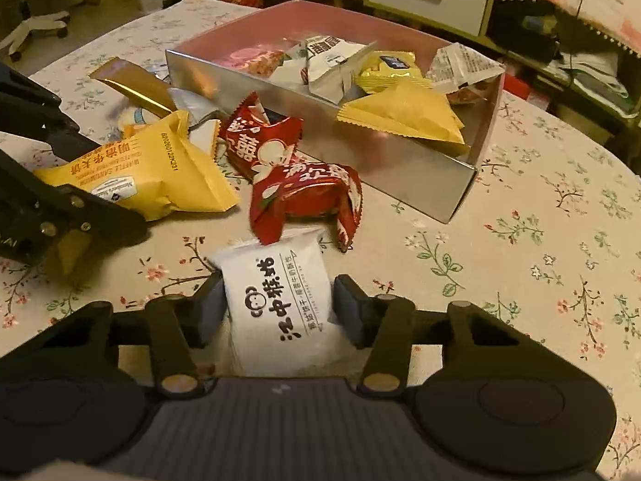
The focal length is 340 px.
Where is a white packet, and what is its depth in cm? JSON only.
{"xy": [278, 286], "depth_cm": 13.7}
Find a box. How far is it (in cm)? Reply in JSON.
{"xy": [409, 170], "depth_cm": 18.5}
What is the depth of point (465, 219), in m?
0.20
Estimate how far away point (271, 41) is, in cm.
36.0
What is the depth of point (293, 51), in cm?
26.4
